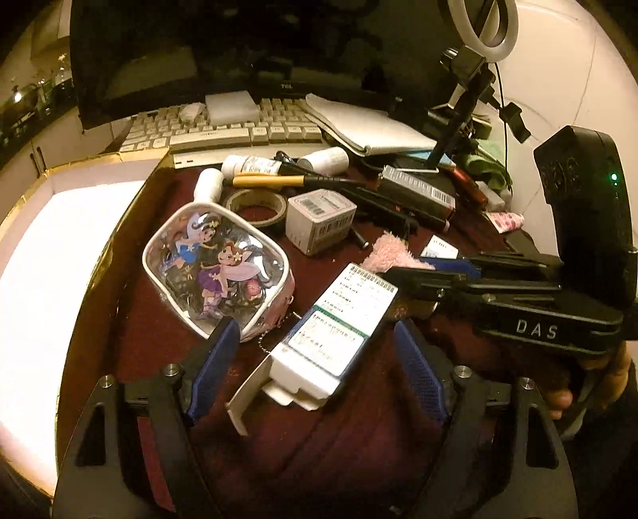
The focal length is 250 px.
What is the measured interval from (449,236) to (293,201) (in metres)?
0.17

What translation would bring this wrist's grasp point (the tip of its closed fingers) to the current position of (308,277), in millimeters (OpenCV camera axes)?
(-6, -23, 48)

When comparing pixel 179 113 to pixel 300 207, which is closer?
pixel 300 207

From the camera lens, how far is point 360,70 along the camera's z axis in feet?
1.02

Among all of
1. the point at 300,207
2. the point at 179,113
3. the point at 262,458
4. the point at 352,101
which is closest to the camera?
the point at 262,458

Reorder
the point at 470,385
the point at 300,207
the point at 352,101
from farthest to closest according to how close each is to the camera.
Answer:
the point at 352,101 → the point at 300,207 → the point at 470,385

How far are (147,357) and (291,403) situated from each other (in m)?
0.09

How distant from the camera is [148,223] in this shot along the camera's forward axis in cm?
18.1

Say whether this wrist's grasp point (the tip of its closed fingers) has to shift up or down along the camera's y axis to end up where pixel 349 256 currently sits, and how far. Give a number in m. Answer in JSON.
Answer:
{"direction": "up", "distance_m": 0.039}

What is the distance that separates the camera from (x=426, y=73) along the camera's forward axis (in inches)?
12.37

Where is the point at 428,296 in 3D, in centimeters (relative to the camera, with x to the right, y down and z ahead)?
(6.3, 2.0, 12.7)

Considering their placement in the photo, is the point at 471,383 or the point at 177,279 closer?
the point at 471,383

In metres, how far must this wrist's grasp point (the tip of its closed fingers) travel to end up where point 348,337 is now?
0.03

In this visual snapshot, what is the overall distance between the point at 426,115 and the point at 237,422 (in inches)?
17.84

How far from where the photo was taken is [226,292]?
120 mm

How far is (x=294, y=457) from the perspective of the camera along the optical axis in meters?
0.10

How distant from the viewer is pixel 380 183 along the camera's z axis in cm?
25.4

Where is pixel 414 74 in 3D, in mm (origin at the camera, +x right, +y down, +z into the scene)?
(175, -330, 316)

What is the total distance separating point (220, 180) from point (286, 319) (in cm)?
14.5

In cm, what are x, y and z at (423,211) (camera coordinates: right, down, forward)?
(11.4, -5.2, 24.0)

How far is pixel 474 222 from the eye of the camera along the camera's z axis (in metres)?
0.27

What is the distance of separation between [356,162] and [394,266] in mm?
210

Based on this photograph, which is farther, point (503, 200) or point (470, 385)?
point (503, 200)

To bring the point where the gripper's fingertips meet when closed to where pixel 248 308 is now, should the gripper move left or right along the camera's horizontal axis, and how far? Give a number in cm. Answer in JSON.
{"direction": "left", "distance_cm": 3.4}

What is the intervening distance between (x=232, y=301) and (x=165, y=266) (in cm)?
4.7

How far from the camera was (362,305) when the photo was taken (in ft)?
0.40

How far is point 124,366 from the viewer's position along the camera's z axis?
0.11m
